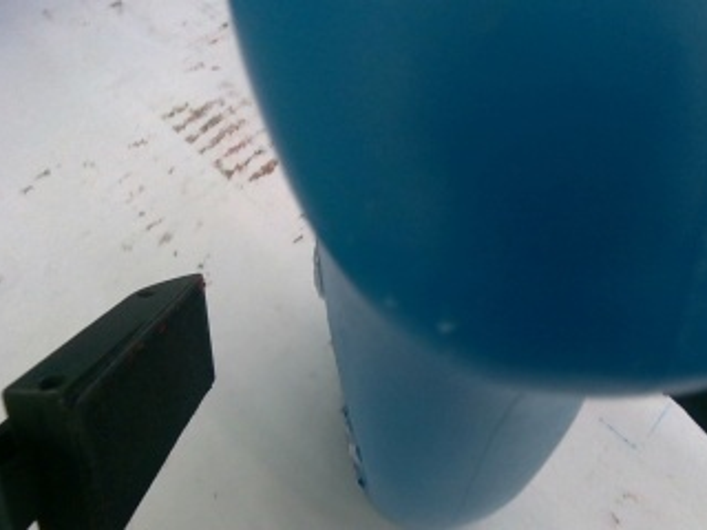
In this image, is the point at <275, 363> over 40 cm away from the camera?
Nope.
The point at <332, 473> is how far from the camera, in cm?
It's 15.8 cm away.
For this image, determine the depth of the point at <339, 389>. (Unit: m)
Close to 0.173 m.
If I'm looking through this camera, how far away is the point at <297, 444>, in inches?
Depth: 6.4 in.
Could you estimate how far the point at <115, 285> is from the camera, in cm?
20.1 cm.
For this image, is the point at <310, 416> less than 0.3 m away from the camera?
Yep.
